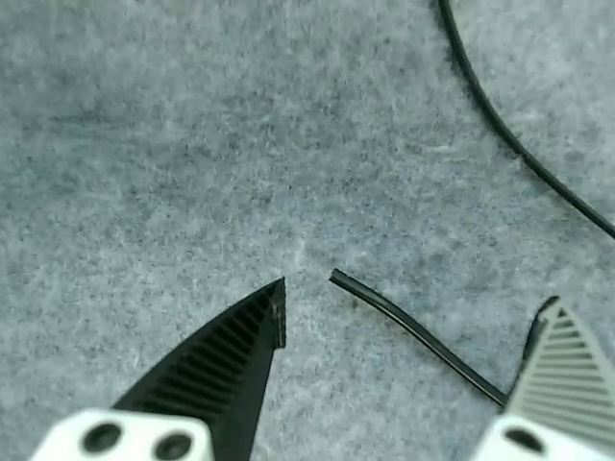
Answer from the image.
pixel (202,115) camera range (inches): 6.5
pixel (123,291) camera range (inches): 6.8
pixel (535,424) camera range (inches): 2.7
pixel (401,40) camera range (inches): 6.3
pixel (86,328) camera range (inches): 6.9
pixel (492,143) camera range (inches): 6.3
